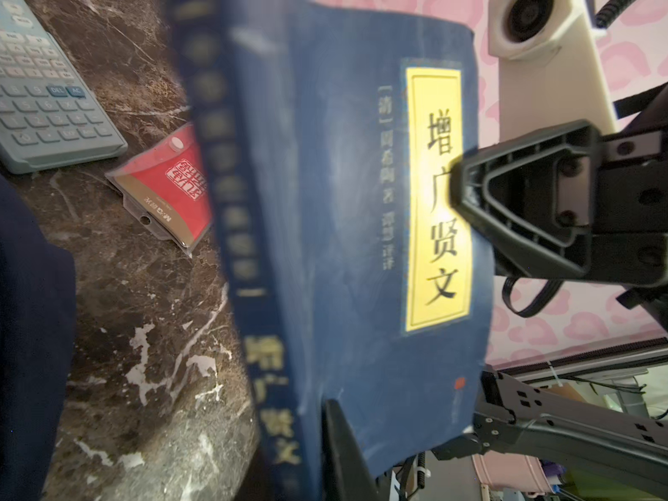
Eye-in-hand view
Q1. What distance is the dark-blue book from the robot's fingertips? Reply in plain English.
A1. My estimate: 3.7 inches.

